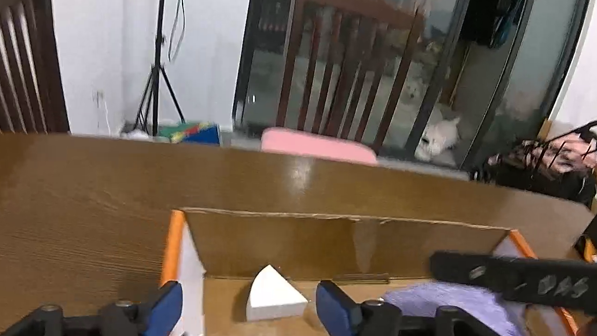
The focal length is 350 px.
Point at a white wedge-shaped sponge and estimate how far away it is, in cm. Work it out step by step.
Location: (275, 297)
Opposite edges: (272, 266), (277, 318)
Span in the image = sqrt((277 - 272)**2 + (318 - 266)**2) = 52 px
Real span ~ 4.0 cm
Distance = focal length * real span / span in the image = 350 * 4.0 / 52 = 26.9 cm
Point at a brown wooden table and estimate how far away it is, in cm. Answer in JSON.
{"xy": [44, 209], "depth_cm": 30.0}
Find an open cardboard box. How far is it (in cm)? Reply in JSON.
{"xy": [344, 246], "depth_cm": 26.8}
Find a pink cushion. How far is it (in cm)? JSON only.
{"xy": [316, 144], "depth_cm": 103.4}
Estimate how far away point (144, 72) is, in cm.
160.0
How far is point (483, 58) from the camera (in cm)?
195.1
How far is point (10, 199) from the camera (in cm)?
30.1
